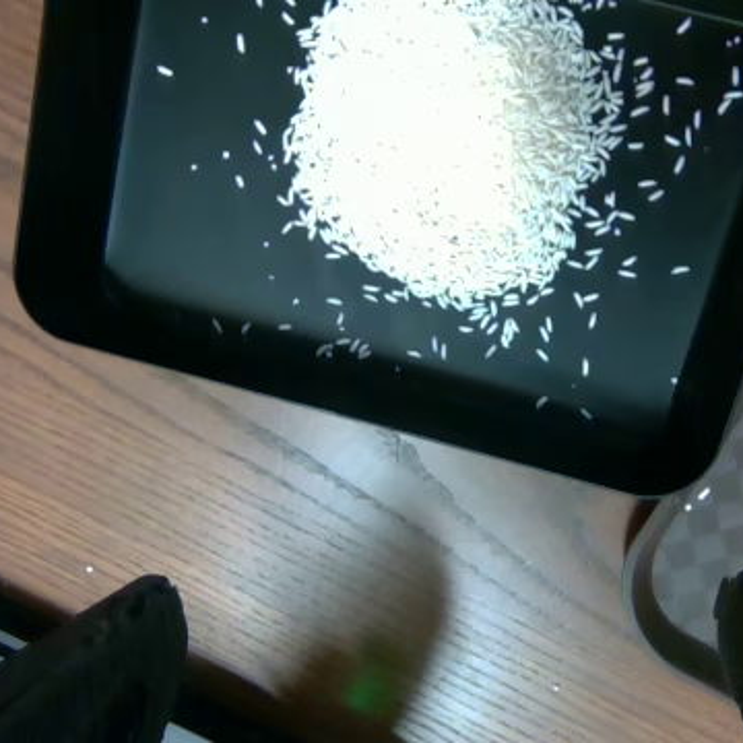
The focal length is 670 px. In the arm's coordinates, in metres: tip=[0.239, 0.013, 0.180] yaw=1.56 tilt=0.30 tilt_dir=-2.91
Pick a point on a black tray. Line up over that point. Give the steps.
Black tray: at (147, 269)
Spot straight below the gripper: (475, 379)
Gap right in the image ≈ -0.140 m
Gap up in the image ≈ 0.044 m
Image right, in the arm's axes = (cos(yaw), sin(yaw)) = (cos(1.56), sin(1.56)) = (0.011, 1.000)
Image up, in the arm's axes = (-sin(yaw), cos(yaw)) = (-1.000, 0.011)
Move = gap right × image right + gap up × image up = -0.140 × (0.011, 1.000) + 0.044 × (-1.000, 0.011) = (-0.046, -0.140) m
Goal = tip + move = (0.239, 0.013) + (-0.046, -0.140) = (0.193, -0.127) m
Distance to move = √((-0.046)² + (-0.140)²) = 0.147 m
Lined up before moving (within 0.02 m)? 0.147 ≥ 0.02, so no
